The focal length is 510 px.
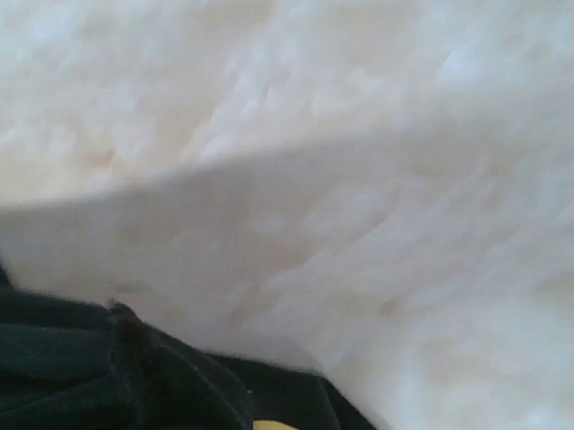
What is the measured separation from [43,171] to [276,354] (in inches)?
6.31

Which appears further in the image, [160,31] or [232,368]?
[160,31]

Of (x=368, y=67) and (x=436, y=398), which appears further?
(x=368, y=67)

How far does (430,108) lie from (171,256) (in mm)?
154

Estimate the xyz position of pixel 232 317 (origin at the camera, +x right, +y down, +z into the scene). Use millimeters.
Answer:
(-26, 49, 240)

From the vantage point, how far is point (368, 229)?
0.25 metres

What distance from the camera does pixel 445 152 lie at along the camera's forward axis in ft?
0.88

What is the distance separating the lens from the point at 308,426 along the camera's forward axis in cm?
21.7

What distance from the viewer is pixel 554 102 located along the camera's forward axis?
27.5 centimetres

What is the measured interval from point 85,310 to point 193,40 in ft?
0.54

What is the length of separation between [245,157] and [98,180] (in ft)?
0.26

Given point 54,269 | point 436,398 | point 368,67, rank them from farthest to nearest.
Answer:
point 368,67 > point 54,269 > point 436,398

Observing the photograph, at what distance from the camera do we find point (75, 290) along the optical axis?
246 millimetres

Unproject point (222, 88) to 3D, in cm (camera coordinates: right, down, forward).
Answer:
(-3.6, -6.9, 28.4)

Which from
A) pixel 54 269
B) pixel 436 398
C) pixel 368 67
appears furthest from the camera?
pixel 368 67

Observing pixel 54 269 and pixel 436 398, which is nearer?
pixel 436 398

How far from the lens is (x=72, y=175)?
0.27m

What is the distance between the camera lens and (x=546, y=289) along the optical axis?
241 millimetres

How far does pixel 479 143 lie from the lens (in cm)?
26.8

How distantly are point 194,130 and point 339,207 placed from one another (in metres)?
0.09

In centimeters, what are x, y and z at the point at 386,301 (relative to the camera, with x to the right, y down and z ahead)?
(4.7, 4.1, 24.1)

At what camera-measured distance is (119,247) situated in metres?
0.25

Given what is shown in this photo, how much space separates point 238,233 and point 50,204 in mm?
103
